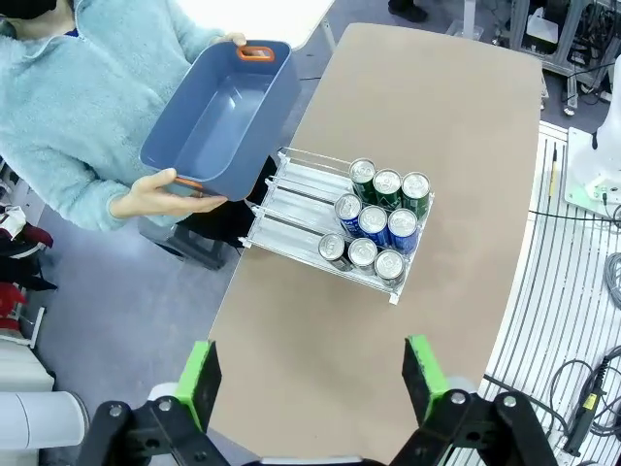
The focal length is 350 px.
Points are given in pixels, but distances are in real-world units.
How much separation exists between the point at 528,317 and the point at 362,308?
0.421 metres

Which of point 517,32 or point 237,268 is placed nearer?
point 237,268

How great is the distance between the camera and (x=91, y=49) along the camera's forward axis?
45.8 centimetres

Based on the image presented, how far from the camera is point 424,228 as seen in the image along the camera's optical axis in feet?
2.359

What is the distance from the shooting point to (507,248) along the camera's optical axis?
0.657 m

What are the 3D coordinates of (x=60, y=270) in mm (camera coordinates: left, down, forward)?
(1975, 271, 2230)

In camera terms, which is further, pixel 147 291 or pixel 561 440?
pixel 147 291

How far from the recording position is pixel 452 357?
2.069 feet

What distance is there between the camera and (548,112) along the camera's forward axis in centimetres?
156.7

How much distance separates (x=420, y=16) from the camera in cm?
197.7

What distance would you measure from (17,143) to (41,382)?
2240 millimetres

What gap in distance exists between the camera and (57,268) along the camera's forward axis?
224.4 cm

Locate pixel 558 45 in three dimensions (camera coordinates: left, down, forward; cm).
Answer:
(-135.4, -105.1, 137.2)

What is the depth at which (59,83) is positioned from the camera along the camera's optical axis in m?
0.440

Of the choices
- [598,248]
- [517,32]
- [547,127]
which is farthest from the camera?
[517,32]

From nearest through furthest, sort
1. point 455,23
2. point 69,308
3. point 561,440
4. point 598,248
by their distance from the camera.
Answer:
point 561,440
point 598,248
point 455,23
point 69,308

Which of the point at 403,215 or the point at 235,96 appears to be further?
the point at 235,96

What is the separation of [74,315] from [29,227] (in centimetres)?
74.1

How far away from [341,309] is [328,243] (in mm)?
168

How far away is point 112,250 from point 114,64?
1943mm

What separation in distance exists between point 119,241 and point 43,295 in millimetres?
1013

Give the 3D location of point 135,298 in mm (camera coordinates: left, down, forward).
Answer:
(1091, 386, 1938)

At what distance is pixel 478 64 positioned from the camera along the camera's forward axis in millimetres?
793
